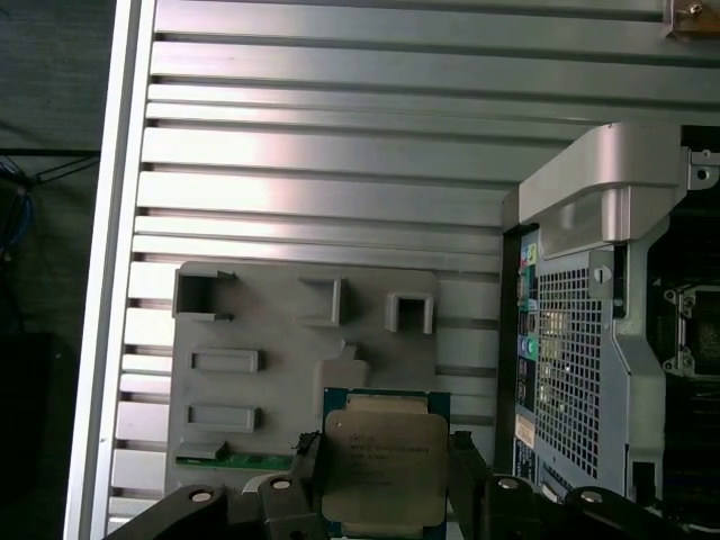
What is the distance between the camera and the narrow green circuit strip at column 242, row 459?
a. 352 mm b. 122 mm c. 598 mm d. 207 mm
a

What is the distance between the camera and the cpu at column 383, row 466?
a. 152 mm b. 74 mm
a

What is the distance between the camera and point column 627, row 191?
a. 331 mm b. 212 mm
b

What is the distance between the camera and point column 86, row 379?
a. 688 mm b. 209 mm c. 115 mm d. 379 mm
d

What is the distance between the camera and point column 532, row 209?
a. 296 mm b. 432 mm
a

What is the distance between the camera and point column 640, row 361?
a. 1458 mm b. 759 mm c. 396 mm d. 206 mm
d

